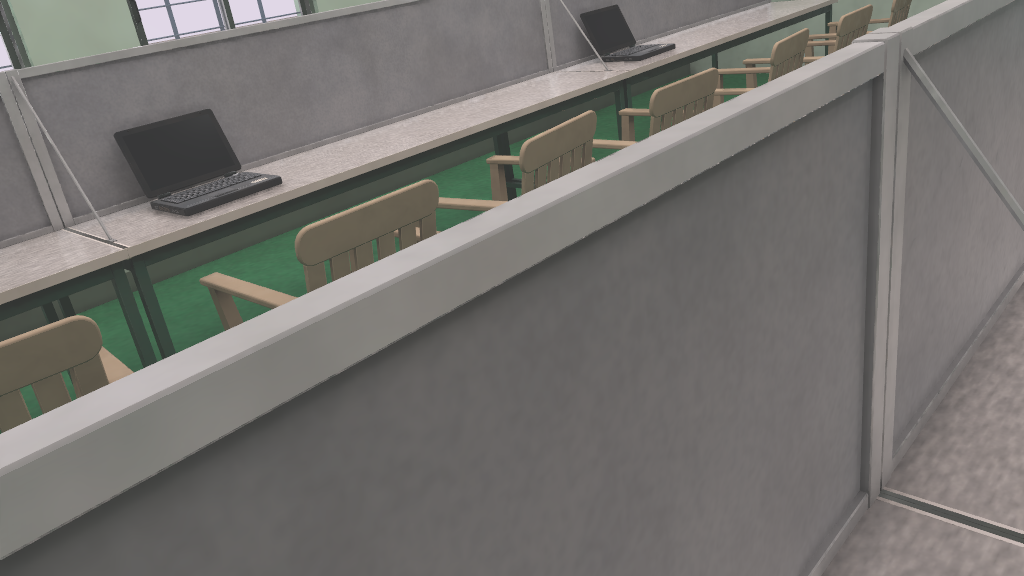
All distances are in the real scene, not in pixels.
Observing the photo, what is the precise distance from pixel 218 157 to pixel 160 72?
0.31 m

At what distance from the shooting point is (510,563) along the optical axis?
0.40 meters

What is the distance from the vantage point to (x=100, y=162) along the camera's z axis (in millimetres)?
2435

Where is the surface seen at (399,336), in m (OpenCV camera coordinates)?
(-0.044, 0.019, 0.311)

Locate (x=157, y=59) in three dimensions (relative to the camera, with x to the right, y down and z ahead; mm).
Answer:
(-1114, -718, 2508)

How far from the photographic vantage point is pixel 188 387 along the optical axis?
251 millimetres

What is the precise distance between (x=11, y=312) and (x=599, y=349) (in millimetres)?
1980

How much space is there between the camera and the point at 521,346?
38.0 cm

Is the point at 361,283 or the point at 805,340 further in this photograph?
the point at 805,340

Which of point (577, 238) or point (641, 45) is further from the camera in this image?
point (641, 45)

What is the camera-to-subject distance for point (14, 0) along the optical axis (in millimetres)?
3523

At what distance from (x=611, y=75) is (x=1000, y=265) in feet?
8.49

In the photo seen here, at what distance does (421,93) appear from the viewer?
3.30 m

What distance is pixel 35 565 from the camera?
0.768ft

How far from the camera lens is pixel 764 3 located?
527.3 centimetres

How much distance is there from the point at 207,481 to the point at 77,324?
4.621ft

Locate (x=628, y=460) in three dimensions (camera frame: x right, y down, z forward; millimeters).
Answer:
(68, 101, 469)

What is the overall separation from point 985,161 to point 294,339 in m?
0.61

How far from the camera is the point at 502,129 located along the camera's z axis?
308.7 cm

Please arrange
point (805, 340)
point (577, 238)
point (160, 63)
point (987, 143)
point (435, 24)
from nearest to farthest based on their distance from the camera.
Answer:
1. point (577, 238)
2. point (805, 340)
3. point (987, 143)
4. point (160, 63)
5. point (435, 24)

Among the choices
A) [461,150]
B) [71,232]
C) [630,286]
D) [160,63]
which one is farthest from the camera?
[461,150]

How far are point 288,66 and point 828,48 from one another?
3.50 metres

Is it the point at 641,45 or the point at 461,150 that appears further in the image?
the point at 461,150
